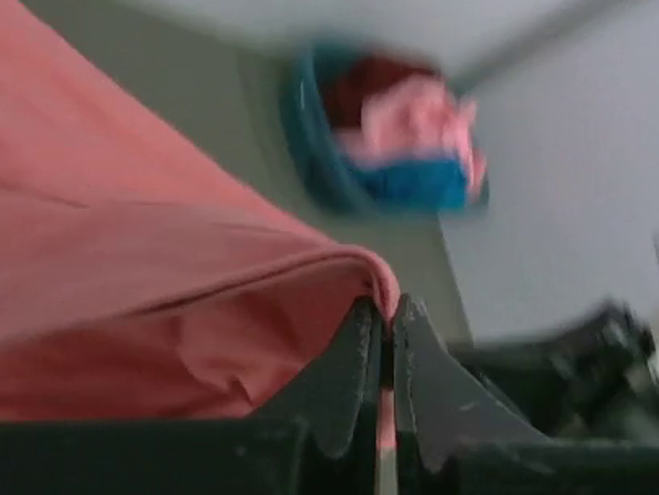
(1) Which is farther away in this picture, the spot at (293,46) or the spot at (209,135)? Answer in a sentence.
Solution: The spot at (293,46) is more distant.
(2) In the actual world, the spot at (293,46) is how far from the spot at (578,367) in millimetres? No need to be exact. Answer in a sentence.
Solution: My estimate is 610 mm.
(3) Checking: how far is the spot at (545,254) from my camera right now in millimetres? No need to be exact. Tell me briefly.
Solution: About 933 mm from the camera.
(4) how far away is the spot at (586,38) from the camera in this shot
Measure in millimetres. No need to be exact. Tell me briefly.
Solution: 910 mm.
